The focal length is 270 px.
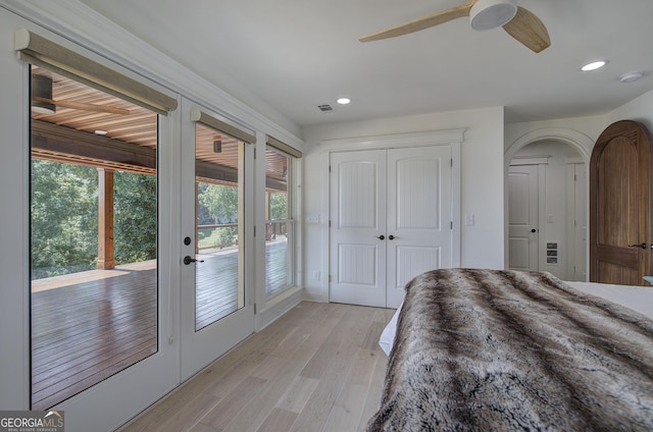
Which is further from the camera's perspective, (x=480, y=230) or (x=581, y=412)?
(x=480, y=230)

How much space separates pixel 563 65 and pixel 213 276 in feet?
11.1

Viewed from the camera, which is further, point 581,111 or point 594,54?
point 581,111

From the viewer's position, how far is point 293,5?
1579mm

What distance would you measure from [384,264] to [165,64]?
3.01 metres

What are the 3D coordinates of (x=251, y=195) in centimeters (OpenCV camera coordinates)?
(-75, -21, 273)

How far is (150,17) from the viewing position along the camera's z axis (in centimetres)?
167

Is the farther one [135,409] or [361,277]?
[361,277]

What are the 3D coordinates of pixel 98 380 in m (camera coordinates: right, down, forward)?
(-1.24, 0.89, 1.48)

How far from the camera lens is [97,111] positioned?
1.47 metres

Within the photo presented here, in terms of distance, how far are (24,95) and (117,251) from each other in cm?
86

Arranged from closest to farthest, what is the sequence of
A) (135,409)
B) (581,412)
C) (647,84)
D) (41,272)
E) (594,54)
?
(581,412) → (41,272) → (135,409) → (594,54) → (647,84)

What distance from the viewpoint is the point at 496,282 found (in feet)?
5.31

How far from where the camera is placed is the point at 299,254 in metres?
3.84

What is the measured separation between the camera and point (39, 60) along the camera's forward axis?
121cm

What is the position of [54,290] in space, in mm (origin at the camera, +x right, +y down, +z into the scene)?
(-1330, 367, 1332)

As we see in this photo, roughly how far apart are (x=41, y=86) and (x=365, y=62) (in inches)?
77.9

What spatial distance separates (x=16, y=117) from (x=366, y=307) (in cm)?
346

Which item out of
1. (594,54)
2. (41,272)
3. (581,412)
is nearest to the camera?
(581,412)

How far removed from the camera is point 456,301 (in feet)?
4.20

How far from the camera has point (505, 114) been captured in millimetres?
3309

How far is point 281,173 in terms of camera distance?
3.52 m

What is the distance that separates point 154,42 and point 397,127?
266 centimetres
